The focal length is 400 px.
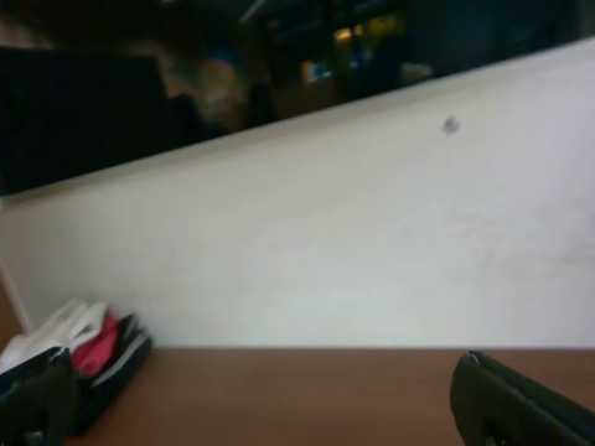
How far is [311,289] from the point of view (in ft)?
2.226

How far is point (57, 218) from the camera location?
822 millimetres

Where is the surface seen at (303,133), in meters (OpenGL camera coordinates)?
(0.007, 0.133, -0.598)

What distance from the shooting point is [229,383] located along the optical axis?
66.2cm

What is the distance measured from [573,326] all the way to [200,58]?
2.274ft

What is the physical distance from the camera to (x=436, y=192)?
1.858 feet

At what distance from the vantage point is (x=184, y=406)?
2.054 ft

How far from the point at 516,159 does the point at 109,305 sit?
0.802 metres

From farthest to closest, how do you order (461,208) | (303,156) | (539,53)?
(303,156)
(461,208)
(539,53)

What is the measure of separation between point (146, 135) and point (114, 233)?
0.207 metres

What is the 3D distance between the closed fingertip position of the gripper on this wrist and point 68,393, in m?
0.045

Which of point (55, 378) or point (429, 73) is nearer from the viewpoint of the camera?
point (55, 378)

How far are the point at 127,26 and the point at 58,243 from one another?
47.8cm

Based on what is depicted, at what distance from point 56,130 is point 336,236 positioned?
0.659 meters

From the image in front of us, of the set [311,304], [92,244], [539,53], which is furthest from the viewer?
[92,244]

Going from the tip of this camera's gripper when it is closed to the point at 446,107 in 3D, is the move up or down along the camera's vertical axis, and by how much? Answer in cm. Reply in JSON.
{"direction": "up", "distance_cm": 18.3}

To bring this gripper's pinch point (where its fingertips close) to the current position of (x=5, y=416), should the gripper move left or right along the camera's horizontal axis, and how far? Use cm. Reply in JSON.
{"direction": "left", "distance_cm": 4.2}

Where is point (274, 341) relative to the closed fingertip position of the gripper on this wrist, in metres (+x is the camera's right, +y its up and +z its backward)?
(-0.035, -0.182, -0.642)

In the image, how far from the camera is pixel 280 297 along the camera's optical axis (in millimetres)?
703

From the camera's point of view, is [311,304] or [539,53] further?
[311,304]

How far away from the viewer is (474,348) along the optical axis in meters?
0.614

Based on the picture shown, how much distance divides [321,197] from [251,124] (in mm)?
183

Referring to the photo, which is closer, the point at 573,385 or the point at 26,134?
the point at 573,385

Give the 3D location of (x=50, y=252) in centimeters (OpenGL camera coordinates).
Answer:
(-55.9, -6.6, -86.2)

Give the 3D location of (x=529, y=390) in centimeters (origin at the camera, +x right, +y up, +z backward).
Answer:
(4.1, -3.0, -7.5)

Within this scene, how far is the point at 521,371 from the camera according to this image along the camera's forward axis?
550mm

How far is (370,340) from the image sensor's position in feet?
2.207
